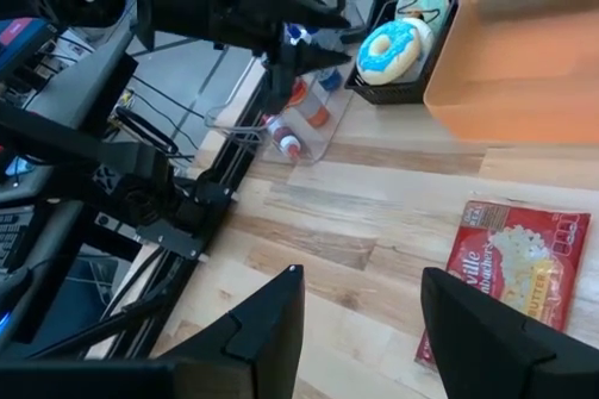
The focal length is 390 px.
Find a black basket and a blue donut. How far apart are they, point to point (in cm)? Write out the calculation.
Black basket: at (405, 93), depth ≈ 47.9 cm
Blue donut: at (384, 61), depth ≈ 46.7 cm
Gap in the image plane ≈ 4.5 cm
Depth gap = 47.9 - 46.7 = 1.2 cm
Total distance = sqrt(gap in the image plane^2 + depth gap^2) = sqrt(4.5^2 + 1.2^2) = 4.7 cm
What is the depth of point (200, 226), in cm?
59.7
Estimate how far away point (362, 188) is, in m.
0.486
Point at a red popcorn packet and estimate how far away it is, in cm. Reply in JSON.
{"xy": [519, 243], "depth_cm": 33.7}
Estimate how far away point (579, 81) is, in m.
0.392
